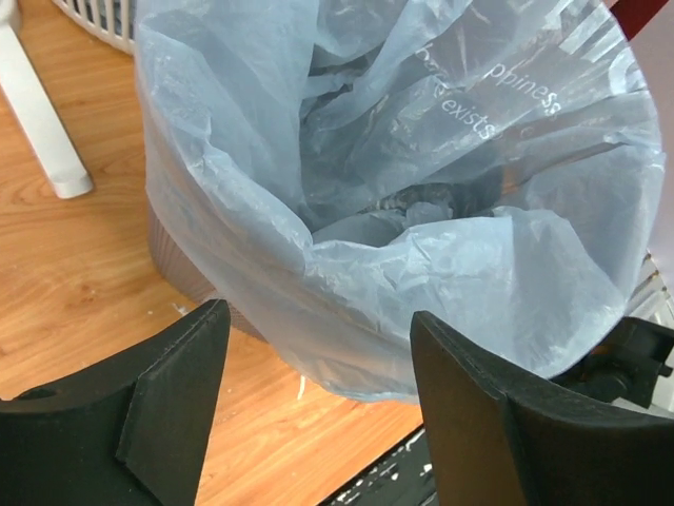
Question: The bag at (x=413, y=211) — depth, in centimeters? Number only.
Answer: 33.2

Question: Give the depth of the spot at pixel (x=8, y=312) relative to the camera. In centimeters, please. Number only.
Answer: 35.7

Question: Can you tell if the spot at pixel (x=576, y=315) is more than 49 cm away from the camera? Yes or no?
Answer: no

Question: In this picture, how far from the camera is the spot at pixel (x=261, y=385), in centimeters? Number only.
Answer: 43.6

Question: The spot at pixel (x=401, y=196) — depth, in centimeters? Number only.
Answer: 32.2

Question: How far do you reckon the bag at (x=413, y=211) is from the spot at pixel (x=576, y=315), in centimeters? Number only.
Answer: 14.9

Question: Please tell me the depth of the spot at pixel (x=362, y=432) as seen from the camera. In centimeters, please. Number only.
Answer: 47.3

